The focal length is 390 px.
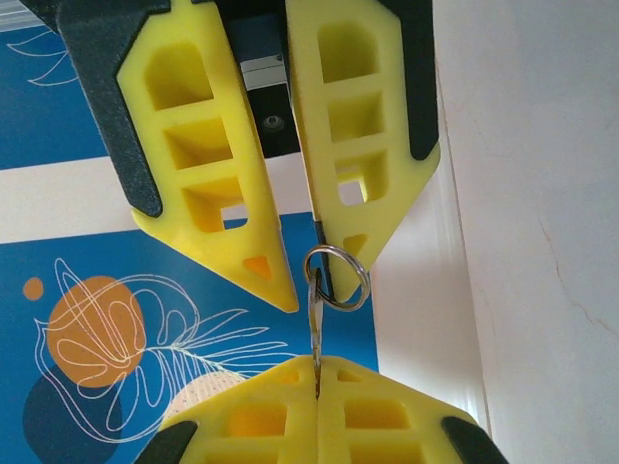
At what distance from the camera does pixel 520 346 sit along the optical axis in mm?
359

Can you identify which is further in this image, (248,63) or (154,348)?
(154,348)

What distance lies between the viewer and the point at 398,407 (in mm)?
70

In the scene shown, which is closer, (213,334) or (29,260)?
(213,334)

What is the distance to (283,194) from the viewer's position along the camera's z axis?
1.938ft

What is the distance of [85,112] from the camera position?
2.046ft

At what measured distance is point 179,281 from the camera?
0.574 m

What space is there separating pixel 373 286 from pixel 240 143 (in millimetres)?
494

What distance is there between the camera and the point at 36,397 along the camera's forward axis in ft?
1.905

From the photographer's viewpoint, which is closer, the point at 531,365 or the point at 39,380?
the point at 531,365

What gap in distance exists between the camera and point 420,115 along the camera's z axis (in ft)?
0.249

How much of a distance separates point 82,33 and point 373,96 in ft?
0.169

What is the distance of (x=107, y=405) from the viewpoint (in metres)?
0.565

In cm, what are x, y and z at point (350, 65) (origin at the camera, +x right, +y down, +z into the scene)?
(0.8, -3.4, 7.9)

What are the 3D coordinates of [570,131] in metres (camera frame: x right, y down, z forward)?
(0.166, -0.064, 0.246)

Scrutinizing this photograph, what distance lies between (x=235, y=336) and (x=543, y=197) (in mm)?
424

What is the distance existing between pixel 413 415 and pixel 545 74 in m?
0.287

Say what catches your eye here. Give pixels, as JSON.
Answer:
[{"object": "silvery ring", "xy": [336, 277]}, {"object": "key", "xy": [315, 344]}]
